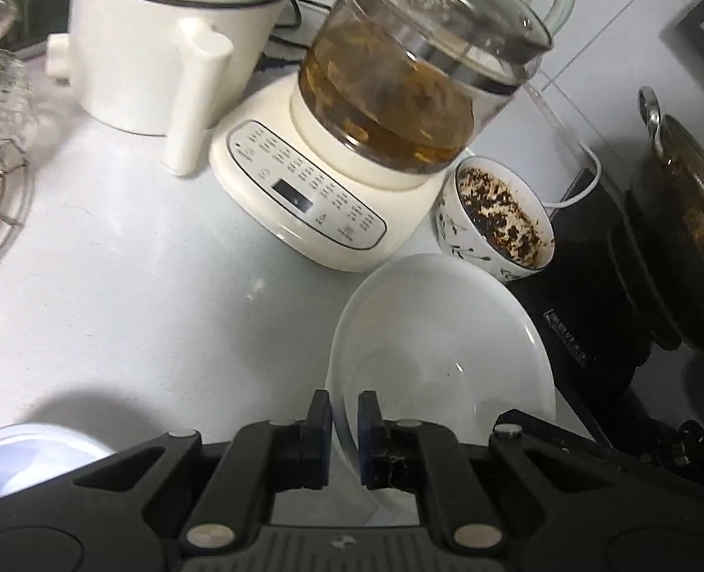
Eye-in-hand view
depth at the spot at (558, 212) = 0.563 m
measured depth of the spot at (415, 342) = 0.209 m
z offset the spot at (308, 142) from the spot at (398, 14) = 0.103 m
